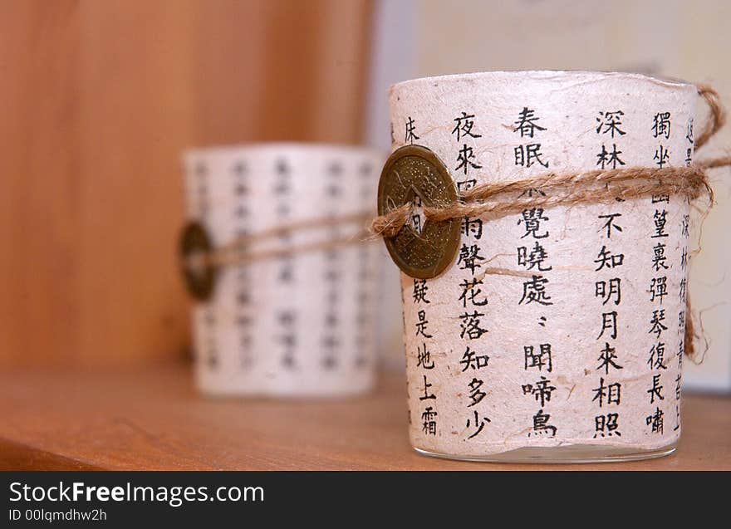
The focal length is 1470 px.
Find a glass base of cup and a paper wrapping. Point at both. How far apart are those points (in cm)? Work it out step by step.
Glass base of cup: at (561, 455), depth ≈ 26.4 cm
Paper wrapping: at (552, 267), depth ≈ 26.1 cm
Gap in the image plane ≈ 3.4 cm
Depth gap = 26.4 − 26.1 = 0.3 cm
Distance = √(gap in the image plane² + depth gap²) = √(3.4² + 0.3²) = 3.4 cm
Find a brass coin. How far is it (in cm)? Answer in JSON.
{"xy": [431, 192], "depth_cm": 26.9}
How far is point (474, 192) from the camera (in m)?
0.263
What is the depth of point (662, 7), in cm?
35.1
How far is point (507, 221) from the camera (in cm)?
26.2
